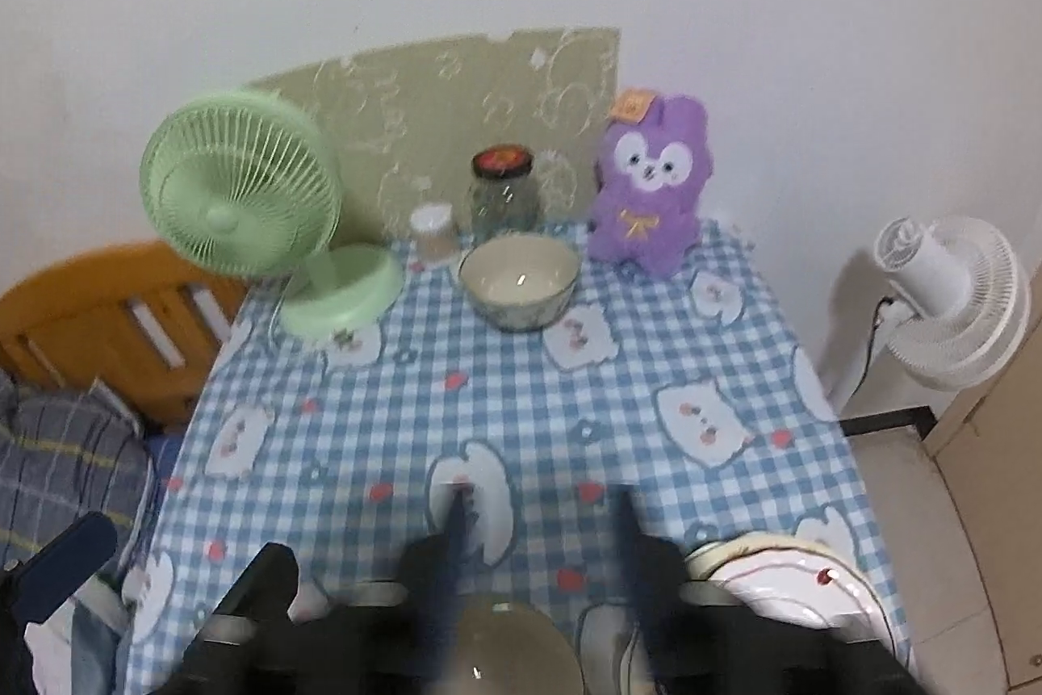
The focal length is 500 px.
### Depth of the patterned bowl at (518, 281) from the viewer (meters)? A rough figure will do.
0.55 meters

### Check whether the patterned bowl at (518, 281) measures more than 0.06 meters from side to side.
yes

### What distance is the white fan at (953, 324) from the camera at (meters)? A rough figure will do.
0.55 meters

